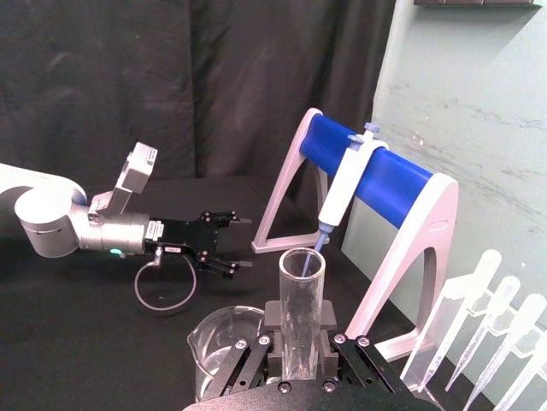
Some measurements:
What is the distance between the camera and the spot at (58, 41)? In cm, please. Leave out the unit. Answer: 65.6
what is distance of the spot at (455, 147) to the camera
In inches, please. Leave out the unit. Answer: 29.2
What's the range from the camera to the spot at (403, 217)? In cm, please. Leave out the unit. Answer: 37.0
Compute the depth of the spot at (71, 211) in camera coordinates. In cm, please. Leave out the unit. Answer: 41.9
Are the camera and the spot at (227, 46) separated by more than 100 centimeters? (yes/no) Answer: No.
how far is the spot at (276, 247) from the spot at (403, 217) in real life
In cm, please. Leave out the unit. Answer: 32.5
